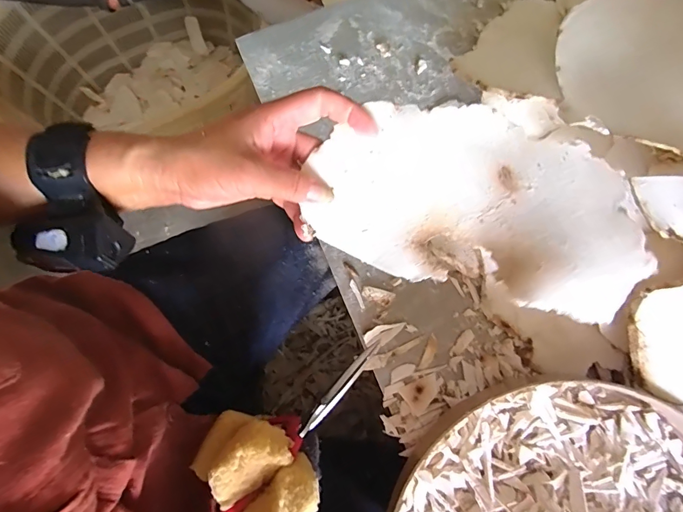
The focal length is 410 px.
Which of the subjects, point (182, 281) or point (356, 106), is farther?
point (182, 281)

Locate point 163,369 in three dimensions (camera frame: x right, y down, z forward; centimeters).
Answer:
(-15.8, 10.1, 36.6)

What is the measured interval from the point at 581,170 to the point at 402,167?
11.0 cm

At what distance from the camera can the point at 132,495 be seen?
11.48 inches

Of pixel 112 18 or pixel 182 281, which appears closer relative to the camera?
pixel 182 281

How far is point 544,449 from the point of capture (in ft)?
1.146

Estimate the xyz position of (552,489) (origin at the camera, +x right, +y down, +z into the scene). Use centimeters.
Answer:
(17.4, 19.2, 33.9)

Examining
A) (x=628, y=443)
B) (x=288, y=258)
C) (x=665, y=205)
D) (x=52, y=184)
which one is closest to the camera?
(x=52, y=184)

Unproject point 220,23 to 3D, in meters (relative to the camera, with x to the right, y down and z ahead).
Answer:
(-0.308, -0.593, 1.050)

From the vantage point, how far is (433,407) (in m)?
0.374

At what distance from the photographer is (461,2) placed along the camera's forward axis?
19.01 inches

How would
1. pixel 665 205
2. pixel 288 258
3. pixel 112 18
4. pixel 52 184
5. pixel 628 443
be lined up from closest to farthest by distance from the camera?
pixel 52 184, pixel 665 205, pixel 628 443, pixel 288 258, pixel 112 18

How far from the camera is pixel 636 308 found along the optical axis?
1.086ft

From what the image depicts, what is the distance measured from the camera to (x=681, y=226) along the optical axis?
0.307m

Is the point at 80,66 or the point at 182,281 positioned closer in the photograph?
the point at 182,281

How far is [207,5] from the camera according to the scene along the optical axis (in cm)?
101.5

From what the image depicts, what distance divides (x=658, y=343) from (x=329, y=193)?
28.5 cm

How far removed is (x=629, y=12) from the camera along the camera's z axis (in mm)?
324

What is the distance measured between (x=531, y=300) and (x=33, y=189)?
325mm

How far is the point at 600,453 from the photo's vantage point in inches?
13.53

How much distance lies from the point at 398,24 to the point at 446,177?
0.296 metres

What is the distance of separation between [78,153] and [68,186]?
0.023 meters

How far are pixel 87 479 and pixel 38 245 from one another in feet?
0.475
